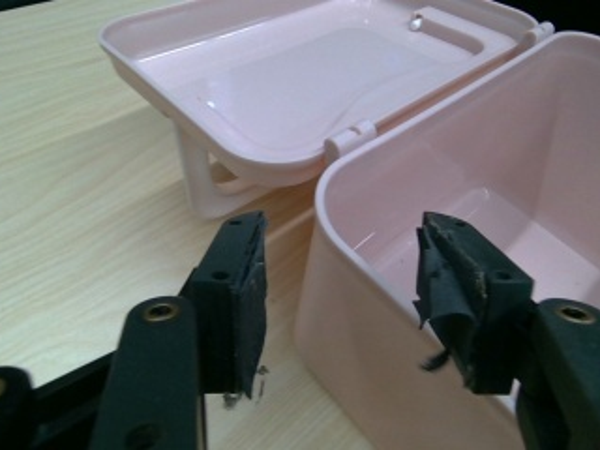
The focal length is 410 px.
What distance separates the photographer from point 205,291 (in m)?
0.07

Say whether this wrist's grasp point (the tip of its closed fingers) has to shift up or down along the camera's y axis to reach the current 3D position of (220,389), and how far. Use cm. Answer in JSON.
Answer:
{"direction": "down", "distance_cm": 2.5}

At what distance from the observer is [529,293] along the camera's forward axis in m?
0.07

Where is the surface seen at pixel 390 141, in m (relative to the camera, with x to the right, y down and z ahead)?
(0.035, -0.032, 0.157)

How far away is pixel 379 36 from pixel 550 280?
0.20 metres

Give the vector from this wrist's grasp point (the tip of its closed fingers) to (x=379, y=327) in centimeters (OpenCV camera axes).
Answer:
(1.4, 2.6, 2.0)

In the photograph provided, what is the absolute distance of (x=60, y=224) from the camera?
0.860ft

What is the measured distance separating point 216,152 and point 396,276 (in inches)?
5.95

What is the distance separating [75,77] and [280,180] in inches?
11.16

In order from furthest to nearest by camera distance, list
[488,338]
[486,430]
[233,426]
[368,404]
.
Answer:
1. [233,426]
2. [368,404]
3. [486,430]
4. [488,338]

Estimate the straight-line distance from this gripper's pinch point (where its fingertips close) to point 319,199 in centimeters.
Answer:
2.4

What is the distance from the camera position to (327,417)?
8.33 inches

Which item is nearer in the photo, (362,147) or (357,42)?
(362,147)

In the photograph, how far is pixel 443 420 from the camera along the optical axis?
13.3 cm

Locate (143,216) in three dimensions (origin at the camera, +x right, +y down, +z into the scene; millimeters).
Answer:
(-104, -6, 273)

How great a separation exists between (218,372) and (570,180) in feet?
0.92

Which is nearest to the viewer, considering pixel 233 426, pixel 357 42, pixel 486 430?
pixel 486 430

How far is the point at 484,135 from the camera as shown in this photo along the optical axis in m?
0.25

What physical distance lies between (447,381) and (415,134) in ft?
0.33

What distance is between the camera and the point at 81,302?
234 mm

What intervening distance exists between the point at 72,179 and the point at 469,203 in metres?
0.29

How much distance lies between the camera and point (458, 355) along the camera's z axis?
0.276 ft

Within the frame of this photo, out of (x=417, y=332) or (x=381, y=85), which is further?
(x=381, y=85)

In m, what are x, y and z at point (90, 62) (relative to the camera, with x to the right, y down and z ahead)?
(-0.184, -0.143, 0.360)

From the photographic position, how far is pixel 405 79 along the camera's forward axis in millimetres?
227

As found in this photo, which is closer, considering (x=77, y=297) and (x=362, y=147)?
(x=362, y=147)

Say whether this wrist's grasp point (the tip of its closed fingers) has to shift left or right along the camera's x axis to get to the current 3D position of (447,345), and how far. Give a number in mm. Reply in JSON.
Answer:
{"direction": "right", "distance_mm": 20}
